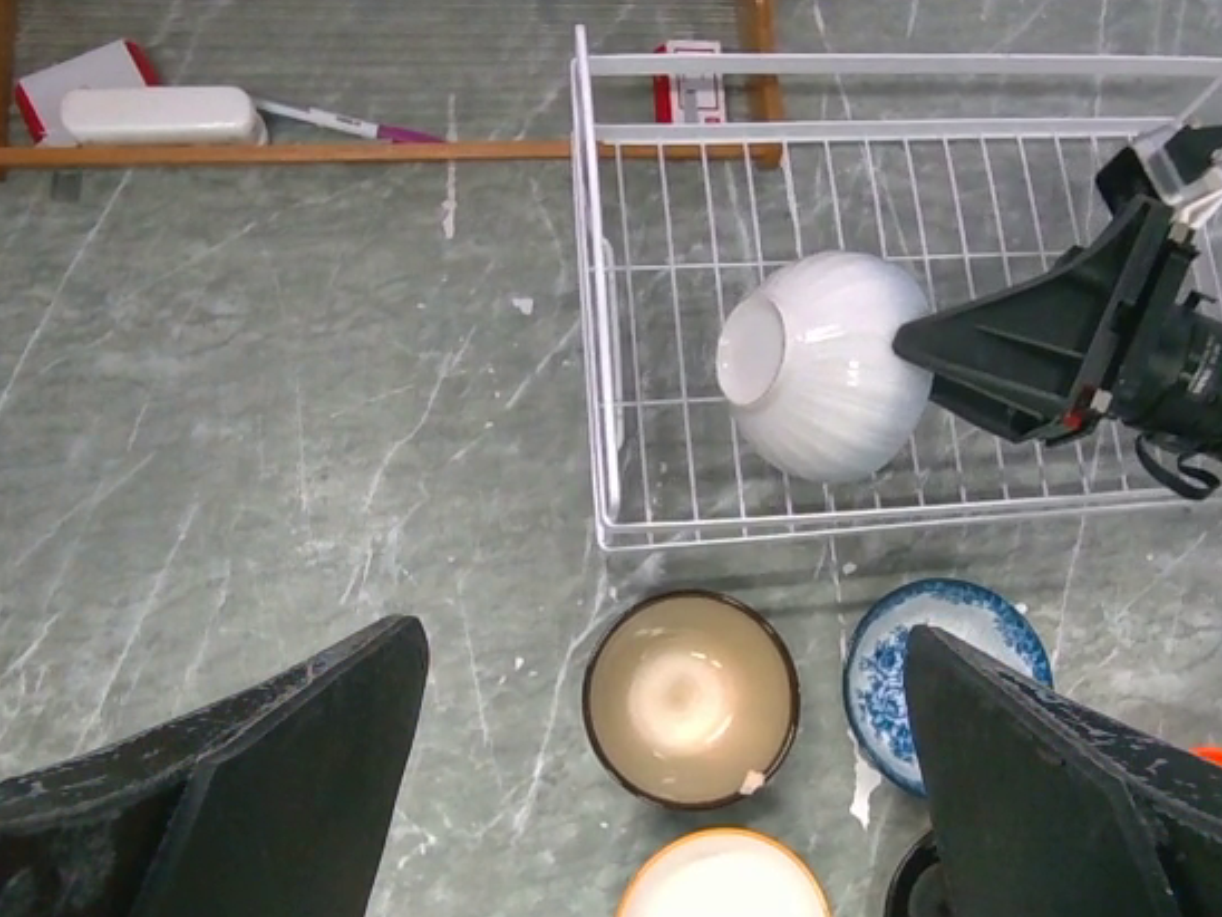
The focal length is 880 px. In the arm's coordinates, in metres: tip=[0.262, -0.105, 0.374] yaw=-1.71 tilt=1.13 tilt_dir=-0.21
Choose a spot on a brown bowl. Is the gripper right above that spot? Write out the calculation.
Brown bowl: at (687, 686)
Going straight down, the gripper lands at: (593, 716)
Gap right in the image ≈ 0.055 m
Gap up in the image ≈ 0.020 m
Image right, in the arm's axes = (cos(yaw), sin(yaw)) = (cos(-1.71), sin(-1.71)) = (-0.139, -0.990)
Image up, in the arm's axes = (-sin(yaw), cos(yaw)) = (0.990, -0.139)
Move = gap right * image right + gap up * image up = 0.055 * (-0.139, -0.990) + 0.020 * (0.990, -0.139) = (0.012, -0.057) m
Target = tip + move = (0.262, -0.105) + (0.012, -0.057) = (0.274, -0.162) m
Length of the move = sqrt(0.012^2 + (-0.057)^2) = 0.058 m
Lined up (within 0.02 m)? 0.058 >= 0.02, so no
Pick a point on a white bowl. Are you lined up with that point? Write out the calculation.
White bowl: at (821, 396)
Going straight down, the gripper lands at: (593, 716)
Gap right in the image ≈ 0.097 m
Gap up in the image ≈ 0.142 m
Image right, in the arm's axes = (cos(yaw), sin(yaw)) = (cos(-1.71), sin(-1.71)) = (-0.139, -0.990)
Image up, in the arm's axes = (-sin(yaw), cos(yaw)) = (0.990, -0.139)
Move = gap right * image right + gap up * image up = 0.097 * (-0.139, -0.990) + 0.142 * (0.990, -0.139) = (0.127, -0.116) m
Target = tip + move = (0.262, -0.105) + (0.127, -0.116) = (0.389, -0.221) m
Length of the move = sqrt(0.127^2 + (-0.116)^2) = 0.172 m
Lined up (within 0.02 m)? 0.172 >= 0.02, so no
